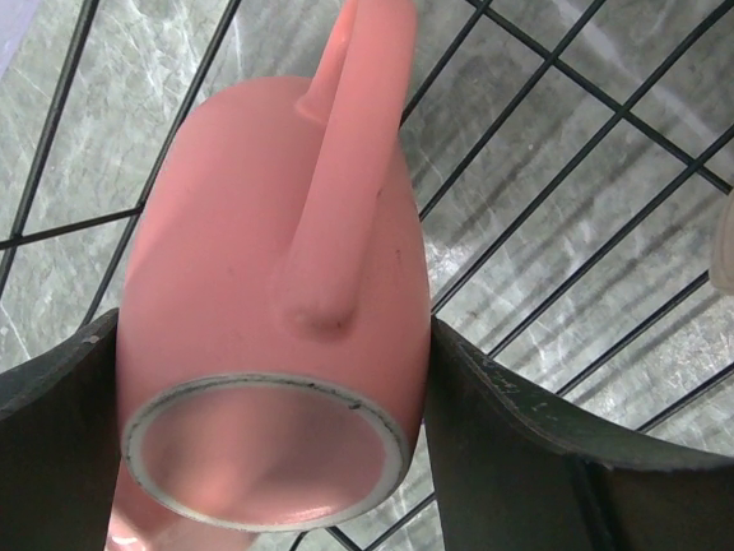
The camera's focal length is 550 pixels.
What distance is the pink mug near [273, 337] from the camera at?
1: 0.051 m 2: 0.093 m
2
